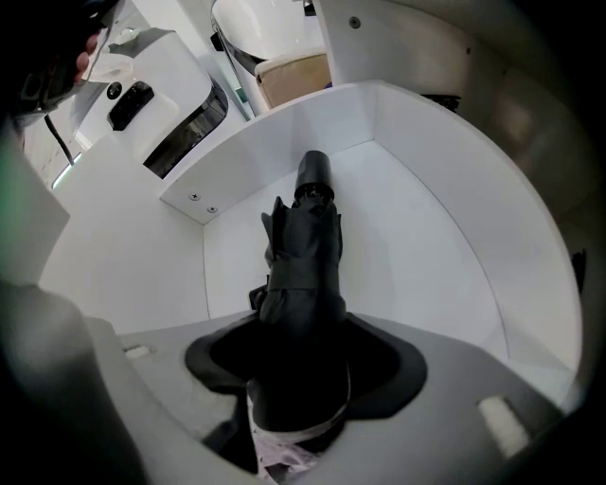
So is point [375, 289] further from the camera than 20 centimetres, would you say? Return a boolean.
false
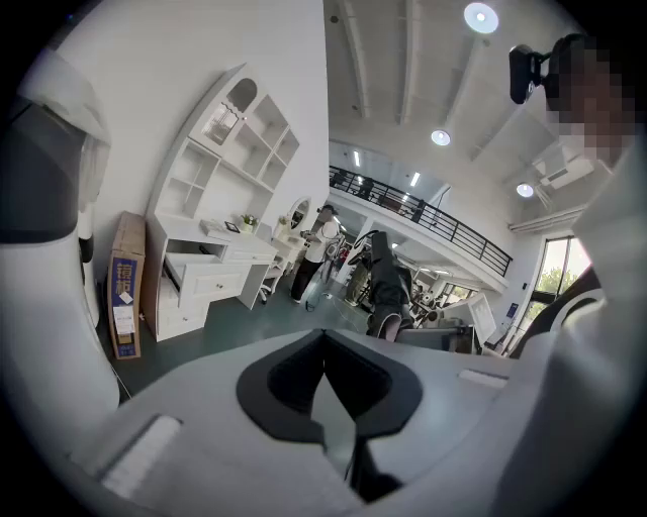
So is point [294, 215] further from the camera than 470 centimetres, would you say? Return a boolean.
false
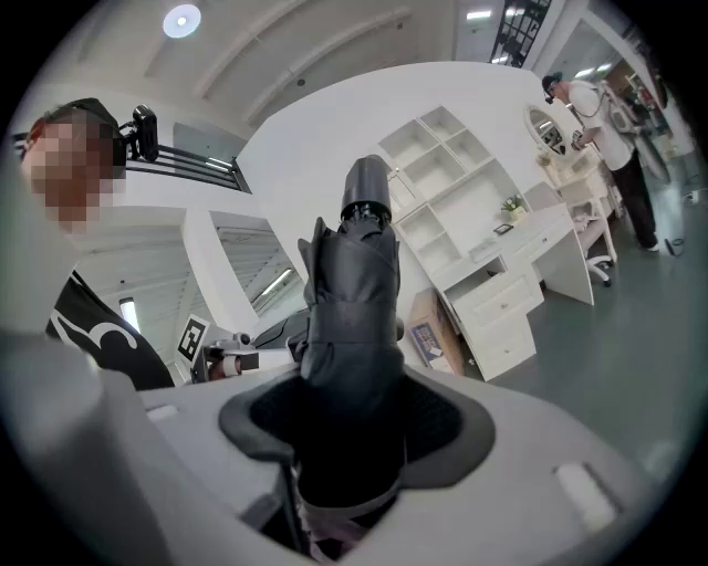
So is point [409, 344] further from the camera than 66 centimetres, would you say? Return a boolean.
true
